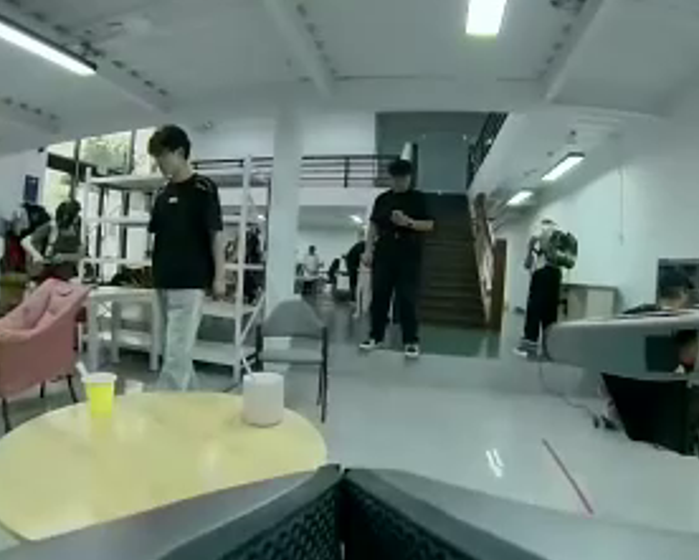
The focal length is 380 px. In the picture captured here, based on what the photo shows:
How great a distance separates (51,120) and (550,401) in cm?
683.3

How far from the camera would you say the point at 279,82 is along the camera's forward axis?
12.414 feet

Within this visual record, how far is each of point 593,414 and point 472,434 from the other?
49.87 inches

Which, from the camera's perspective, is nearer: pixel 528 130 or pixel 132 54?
pixel 132 54

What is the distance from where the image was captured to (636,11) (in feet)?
6.638

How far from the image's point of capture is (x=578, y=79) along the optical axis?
3137 millimetres

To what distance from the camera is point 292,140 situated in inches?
149.22

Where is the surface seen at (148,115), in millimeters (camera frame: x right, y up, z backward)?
(-2448, 2037, -4170)

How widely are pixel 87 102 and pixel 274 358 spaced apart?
4.078 metres

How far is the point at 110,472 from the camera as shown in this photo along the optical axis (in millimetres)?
511

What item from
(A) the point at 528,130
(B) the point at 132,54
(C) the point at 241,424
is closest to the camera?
(C) the point at 241,424

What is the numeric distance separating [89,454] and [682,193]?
4432 millimetres

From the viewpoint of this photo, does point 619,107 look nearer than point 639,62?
No

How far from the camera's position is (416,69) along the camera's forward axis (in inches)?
133.54

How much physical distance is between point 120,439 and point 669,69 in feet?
14.403

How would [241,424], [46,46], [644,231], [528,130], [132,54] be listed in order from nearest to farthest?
[241,424] < [46,46] < [132,54] < [644,231] < [528,130]

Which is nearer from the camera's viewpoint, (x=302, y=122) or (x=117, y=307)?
(x=117, y=307)

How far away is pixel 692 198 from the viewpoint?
9.127ft

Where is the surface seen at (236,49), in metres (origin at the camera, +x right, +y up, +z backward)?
(-1.001, 2.086, -3.090)

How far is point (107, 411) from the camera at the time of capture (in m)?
0.717

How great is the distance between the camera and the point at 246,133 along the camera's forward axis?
6118 millimetres

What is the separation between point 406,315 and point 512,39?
2.609 metres

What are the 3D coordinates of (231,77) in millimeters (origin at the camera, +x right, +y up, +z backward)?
(-1213, 2122, -3641)
